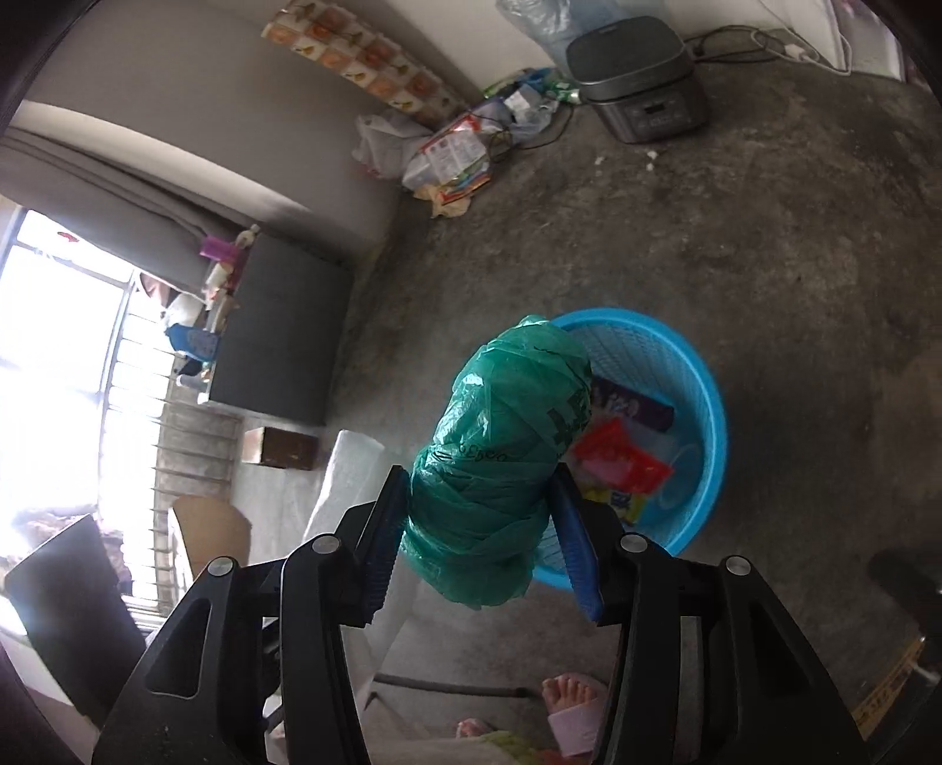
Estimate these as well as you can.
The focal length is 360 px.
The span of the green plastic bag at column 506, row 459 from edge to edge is 4 cm.
